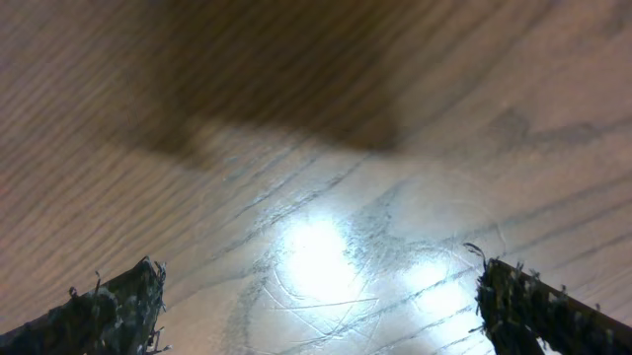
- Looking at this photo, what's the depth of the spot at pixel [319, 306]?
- 16.1 cm
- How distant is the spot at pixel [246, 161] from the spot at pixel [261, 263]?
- 5.1 cm
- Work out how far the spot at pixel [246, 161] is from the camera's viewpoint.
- 14.2 cm
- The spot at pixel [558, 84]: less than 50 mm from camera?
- no
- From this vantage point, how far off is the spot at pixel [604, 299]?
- 15.5 cm
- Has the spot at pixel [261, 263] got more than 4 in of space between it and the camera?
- yes
